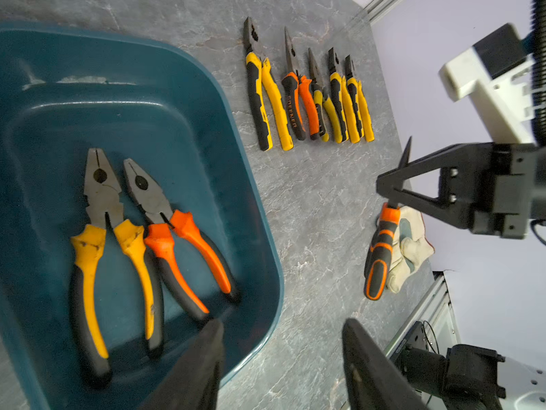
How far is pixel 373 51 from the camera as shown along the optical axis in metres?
0.599

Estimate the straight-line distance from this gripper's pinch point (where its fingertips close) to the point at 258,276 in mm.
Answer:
138

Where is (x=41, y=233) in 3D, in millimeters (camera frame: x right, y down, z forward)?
(-166, 19, 169)

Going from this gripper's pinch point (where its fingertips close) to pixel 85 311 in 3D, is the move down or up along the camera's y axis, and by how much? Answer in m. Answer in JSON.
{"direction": "down", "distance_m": 0.021}

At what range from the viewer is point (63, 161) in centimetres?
18.3

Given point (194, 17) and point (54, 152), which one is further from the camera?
point (194, 17)

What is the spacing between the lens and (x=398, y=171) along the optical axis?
0.200 meters

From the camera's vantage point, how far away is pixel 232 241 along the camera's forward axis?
0.251 metres

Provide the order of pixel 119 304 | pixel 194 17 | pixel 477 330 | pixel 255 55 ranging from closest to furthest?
pixel 119 304, pixel 194 17, pixel 255 55, pixel 477 330

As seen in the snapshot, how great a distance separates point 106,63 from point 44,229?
122 millimetres

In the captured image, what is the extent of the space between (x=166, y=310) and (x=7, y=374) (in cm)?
9.5

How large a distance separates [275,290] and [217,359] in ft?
0.412

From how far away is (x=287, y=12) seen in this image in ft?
1.296

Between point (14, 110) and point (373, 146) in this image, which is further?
point (373, 146)

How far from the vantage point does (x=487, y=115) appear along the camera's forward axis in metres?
0.168

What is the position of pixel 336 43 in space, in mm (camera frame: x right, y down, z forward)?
(135, -321, 480)

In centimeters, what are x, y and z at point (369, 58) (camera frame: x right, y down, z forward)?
(24.4, -34.6, 57.2)

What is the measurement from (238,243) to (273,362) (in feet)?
0.460

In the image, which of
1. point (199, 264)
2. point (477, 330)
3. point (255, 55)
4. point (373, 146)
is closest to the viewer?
point (199, 264)

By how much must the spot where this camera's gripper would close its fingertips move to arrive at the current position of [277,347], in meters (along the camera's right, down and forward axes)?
(0.003, 0.109, 0.180)

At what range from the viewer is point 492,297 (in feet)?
1.862

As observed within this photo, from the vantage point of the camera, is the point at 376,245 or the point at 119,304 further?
the point at 376,245

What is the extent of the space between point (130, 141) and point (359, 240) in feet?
1.208

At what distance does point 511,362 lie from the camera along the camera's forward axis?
313 mm

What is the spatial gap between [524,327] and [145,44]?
2.879ft

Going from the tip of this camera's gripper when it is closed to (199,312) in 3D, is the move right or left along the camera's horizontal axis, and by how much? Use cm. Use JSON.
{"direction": "left", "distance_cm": 6.9}

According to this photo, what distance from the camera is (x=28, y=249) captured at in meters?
0.163
